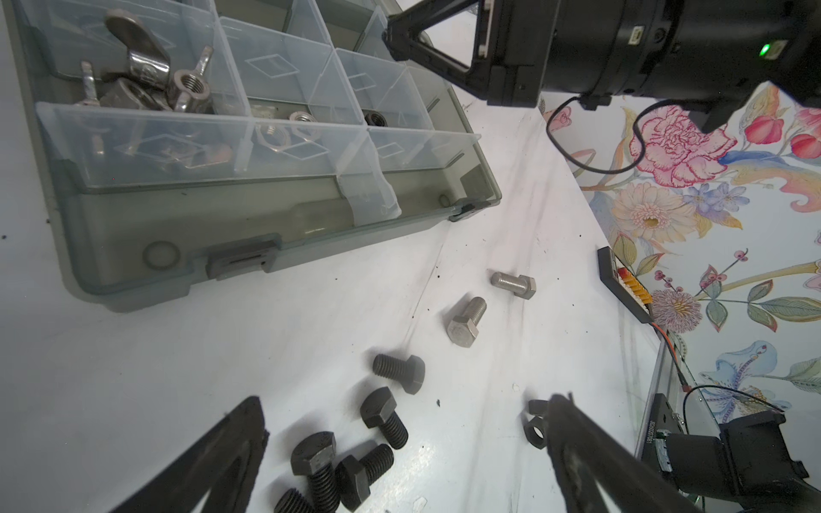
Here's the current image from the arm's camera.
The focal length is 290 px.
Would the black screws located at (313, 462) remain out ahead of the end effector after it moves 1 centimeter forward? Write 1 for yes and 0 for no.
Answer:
1
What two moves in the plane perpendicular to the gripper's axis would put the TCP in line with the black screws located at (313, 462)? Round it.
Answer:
Left by 5 centimeters, down by 7 centimeters.
